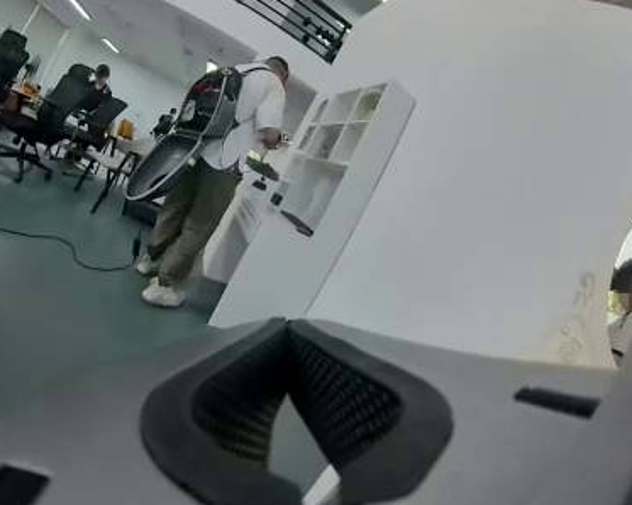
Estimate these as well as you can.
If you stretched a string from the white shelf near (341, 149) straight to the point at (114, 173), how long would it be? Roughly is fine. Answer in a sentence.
The 3D distance between the white shelf near (341, 149) and the point at (114, 173) comes to 1.9 m.

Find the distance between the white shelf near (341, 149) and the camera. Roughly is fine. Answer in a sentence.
The distance from the camera to the white shelf near (341, 149) is 1.7 m.

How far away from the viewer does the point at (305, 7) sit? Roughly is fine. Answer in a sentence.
Along the camera's viewing axis, the point at (305, 7) is 2.7 m out.

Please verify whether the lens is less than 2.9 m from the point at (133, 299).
Yes

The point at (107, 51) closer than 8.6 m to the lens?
Yes

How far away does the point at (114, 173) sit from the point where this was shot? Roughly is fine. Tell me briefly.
The point at (114, 173) is at a depth of 1.7 m.

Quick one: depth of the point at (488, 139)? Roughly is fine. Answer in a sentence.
The photo places the point at (488, 139) at a depth of 1.0 m.

